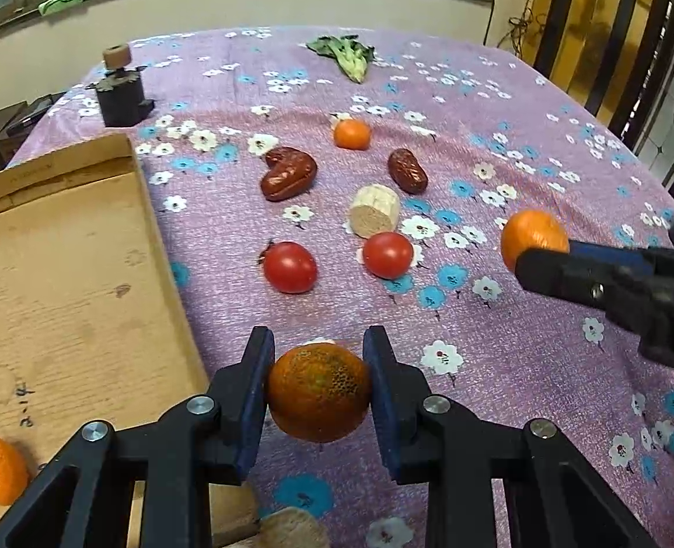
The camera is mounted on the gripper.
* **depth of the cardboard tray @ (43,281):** 18.8 cm
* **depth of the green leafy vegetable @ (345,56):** 46.1 cm
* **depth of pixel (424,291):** 22.9 cm
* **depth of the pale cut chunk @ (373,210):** 23.6 cm
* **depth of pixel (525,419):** 17.8 cm
